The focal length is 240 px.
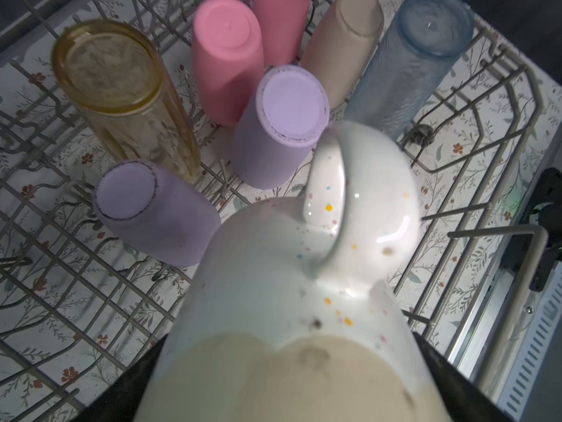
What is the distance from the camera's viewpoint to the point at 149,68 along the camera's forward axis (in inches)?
6.35

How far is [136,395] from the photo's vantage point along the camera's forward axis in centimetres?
6.8

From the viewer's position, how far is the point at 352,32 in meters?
0.223

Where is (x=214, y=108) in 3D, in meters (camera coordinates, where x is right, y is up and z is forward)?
(-0.075, 0.108, 0.270)

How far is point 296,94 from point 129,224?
0.495ft

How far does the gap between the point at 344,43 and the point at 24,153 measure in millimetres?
407

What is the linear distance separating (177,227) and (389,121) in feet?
0.802

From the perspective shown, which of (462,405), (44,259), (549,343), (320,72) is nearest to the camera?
(462,405)

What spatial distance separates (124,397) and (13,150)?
40.0 cm

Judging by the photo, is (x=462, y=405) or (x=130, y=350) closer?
(x=462, y=405)

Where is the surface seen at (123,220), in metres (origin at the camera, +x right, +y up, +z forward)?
(-0.110, -0.006, 0.171)

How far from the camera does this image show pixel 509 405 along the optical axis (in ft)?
1.053

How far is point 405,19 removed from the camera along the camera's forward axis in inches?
7.61

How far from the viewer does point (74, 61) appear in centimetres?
15.0

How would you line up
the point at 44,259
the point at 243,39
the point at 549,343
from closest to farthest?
the point at 243,39, the point at 44,259, the point at 549,343

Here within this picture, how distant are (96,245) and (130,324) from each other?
0.101 m

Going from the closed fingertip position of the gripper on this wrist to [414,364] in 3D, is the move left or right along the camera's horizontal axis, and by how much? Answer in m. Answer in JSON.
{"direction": "right", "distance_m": 0.030}

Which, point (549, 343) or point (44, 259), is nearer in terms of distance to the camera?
point (44, 259)

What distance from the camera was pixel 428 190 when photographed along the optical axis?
36.5 cm

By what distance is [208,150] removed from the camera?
1.115 ft

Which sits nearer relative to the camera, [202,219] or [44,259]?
[202,219]

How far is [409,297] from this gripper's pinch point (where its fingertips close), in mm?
311

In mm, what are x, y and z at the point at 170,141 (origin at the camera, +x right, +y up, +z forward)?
(-91, 54, 201)

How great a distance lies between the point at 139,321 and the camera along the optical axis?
0.972 ft

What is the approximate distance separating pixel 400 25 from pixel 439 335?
1.197ft

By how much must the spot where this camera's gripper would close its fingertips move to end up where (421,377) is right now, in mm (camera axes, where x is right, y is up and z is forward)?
(31, 13, -38)

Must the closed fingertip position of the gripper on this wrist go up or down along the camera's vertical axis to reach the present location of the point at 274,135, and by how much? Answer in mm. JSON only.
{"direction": "up", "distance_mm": 103}
